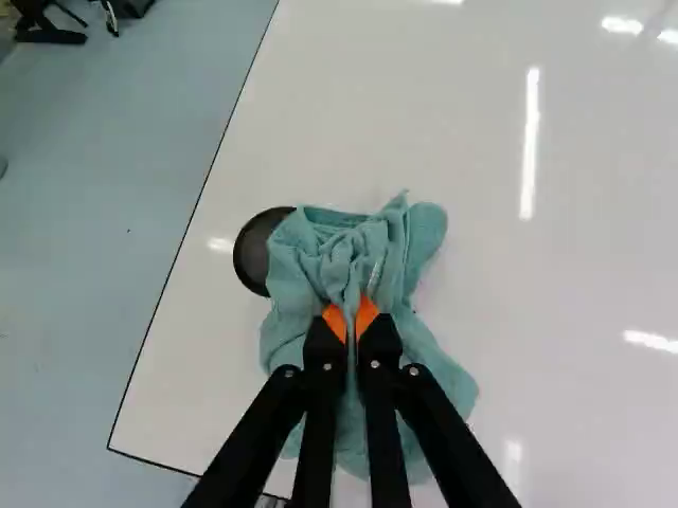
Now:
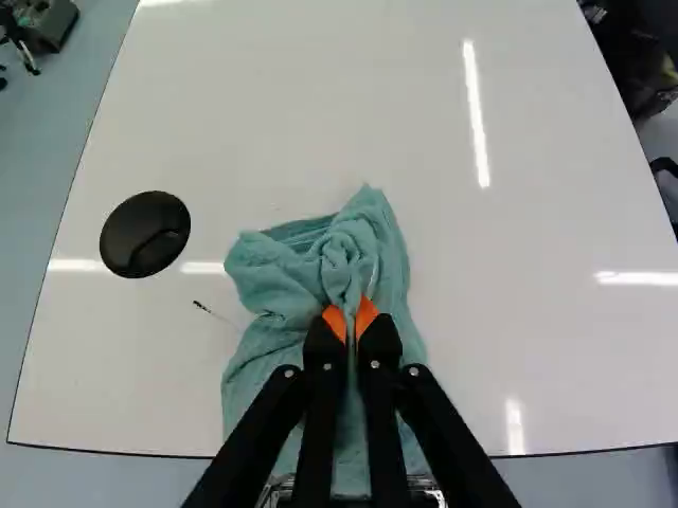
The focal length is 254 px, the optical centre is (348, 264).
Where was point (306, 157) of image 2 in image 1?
[458, 201]
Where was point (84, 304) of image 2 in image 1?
[213, 314]
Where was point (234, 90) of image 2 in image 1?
[385, 114]
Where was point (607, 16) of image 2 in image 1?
out of view
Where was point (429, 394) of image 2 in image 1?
on the gripper
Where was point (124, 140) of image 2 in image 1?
[266, 146]
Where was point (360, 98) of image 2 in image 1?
[518, 148]
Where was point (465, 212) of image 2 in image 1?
[625, 295]
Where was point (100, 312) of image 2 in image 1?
[230, 327]
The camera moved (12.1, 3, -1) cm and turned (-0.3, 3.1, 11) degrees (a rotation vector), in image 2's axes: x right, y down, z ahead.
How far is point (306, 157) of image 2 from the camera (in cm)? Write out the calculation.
Match in image 1: (458, 201)
Lens distortion: small
Without the rotation = (458, 201) rotated by (0.3, -3.1, -11) degrees = (429, 183)
Shift in x = 429 - 306 = 123 px
Pixels from centre = 429 - 348 = 81 px
Depth = (focal length · move right - pixels from centre · move ahead) / shift = (254 · 12.1 - 81 · (-1)) / 123 = (3073.4 - (-81)) / 123 = 3154.4 / 123 = 25.6 cm
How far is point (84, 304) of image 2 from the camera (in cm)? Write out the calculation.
Match in image 1: (213, 314)
Lens distortion: too large to triangulate
Estimated depth ≈ 22.5 cm
